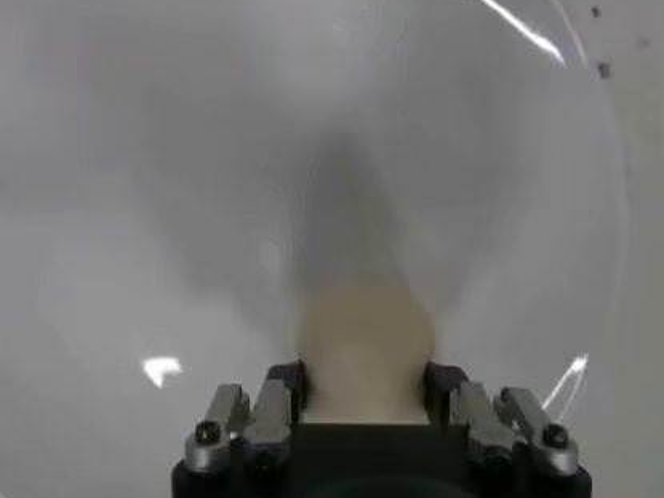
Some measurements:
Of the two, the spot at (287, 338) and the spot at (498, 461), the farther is the spot at (287, 338).
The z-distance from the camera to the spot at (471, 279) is 257 millimeters.
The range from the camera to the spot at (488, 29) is 247 millimeters.
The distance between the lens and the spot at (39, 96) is 218 millimeters.
